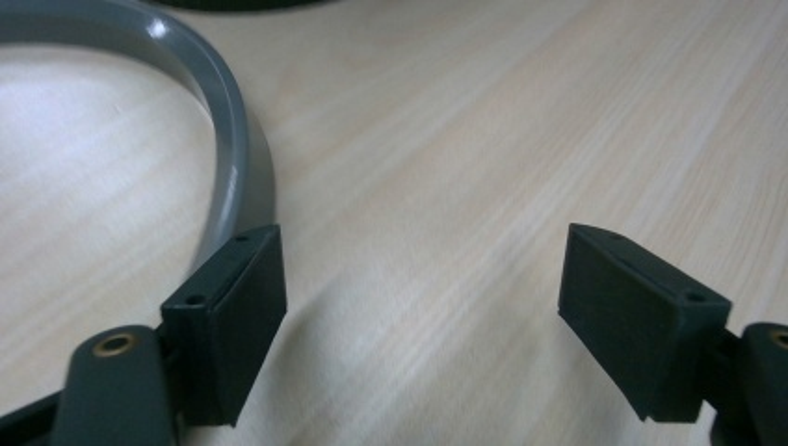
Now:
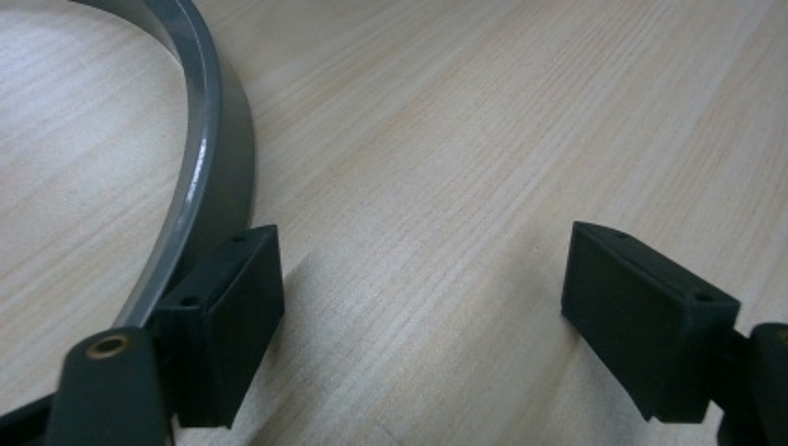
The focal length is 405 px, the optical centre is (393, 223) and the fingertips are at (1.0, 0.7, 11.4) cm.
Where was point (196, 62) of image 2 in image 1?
[223, 105]
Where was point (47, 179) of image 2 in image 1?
[81, 217]
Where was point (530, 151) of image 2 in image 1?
[532, 198]
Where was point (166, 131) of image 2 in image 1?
[193, 175]
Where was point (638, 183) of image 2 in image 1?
[634, 228]
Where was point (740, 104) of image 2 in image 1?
[726, 158]
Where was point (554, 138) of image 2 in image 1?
[554, 185]
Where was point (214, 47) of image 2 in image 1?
[240, 95]
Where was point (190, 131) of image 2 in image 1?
[218, 172]
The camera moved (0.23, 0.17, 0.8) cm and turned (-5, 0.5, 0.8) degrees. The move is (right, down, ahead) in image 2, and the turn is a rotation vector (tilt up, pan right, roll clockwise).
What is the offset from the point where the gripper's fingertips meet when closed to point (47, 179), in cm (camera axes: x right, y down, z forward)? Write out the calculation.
In image 1: (81, 217)
Lens distortion: small
Corrected for the turn = (81, 217) rotated by (5, -0.5, -0.8) degrees = (74, 186)
Shift in x = 74 - 47 = 27 px
Pixels from centre = 74 - 393 = -319 px
Depth = (focal length * move right - pixels from centre * move ahead) / shift = (405 * 0.23 - (-319) * 0.8) / 27 = (93.15 - (-255.2)) / 27 = 348.35 / 27 = 12.9 cm
Right of the camera: about -11.2 cm
Down from the camera: about -1.4 cm
Offset = (right, down, depth) - fingertips = (-11.2, -1.4, 12.9) - (1.0, 0.7, 11.4) = (-12.2, -2.1, 1.5) cm
Is that point where the fingertips would close? no
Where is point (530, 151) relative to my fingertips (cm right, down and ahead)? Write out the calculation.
In image 1: (532, 198)
Lens distortion: small
Corrected for the turn = (532, 198) rotated by (5, -0.5, -0.8) degrees = (529, 160)
Shift in y = 160 - 151 = 9 px, too small to triangulate
Depth by eye: about 13.1 cm
Right of the camera = (x - centre x) * depth / focal length = (530 - 393) * 13.1 / 405 = 4.4 cm
Down from the camera = (y - centre y) * depth / focal length = (151 - 223) * 13.1 / 405 = -2.3 cm
Offset = (right, down, depth) - fingertips = (4.4, -2.3, 13.1) - (1.0, 0.7, 11.4) = (3.4, -3.0, 1.7) cm
Is that point where the fingertips would close? no
